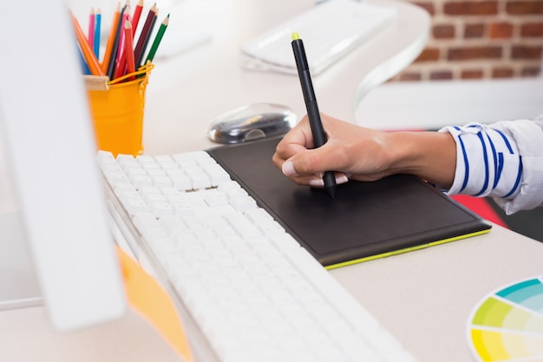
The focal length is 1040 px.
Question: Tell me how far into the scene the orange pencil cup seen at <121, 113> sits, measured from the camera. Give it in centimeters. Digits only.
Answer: 105.9

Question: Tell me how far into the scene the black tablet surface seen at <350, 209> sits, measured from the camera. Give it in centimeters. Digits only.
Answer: 91.1

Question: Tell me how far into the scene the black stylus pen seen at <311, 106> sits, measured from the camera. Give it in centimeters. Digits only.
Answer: 97.5

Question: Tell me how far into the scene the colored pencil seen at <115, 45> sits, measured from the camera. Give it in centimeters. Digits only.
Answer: 109.0

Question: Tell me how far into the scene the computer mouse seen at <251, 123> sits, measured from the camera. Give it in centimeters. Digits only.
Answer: 111.0

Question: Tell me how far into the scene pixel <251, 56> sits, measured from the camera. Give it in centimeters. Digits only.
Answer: 138.2

